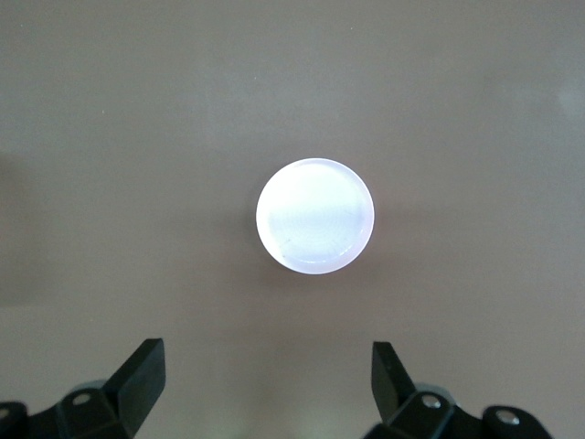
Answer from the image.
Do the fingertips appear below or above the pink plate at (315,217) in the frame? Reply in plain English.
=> The fingertips appear below the pink plate at (315,217) in the frame.
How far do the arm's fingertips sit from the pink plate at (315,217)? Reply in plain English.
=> Distance from the claw tips to the pink plate at (315,217) is estimated at 16.2 inches.
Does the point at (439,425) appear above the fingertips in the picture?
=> No.
